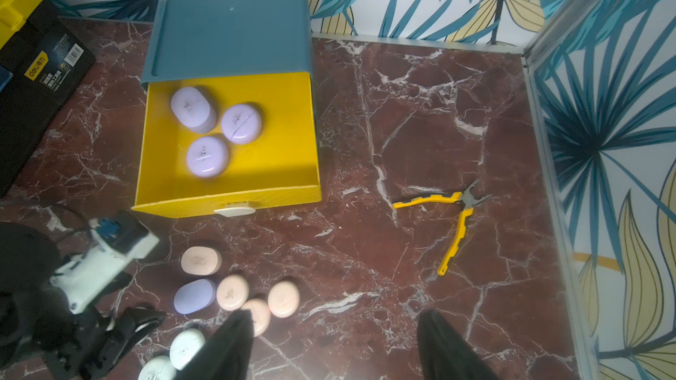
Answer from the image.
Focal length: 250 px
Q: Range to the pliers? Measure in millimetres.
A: 450 millimeters
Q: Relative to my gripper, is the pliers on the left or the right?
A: right
